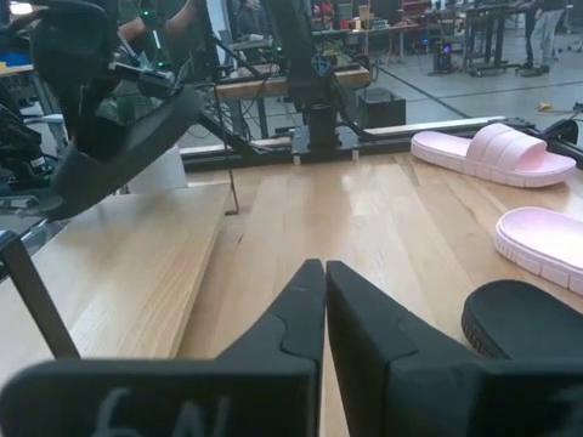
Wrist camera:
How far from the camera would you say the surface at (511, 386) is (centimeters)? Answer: It's about 3.5cm away.
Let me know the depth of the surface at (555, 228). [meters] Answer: Maybe 0.388m.
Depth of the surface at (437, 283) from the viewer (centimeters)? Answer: Around 37.1cm.
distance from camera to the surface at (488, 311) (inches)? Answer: Its depth is about 11.4in.
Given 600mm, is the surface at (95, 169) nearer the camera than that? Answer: Yes
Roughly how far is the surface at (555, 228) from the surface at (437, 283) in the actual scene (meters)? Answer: 0.135m or so.
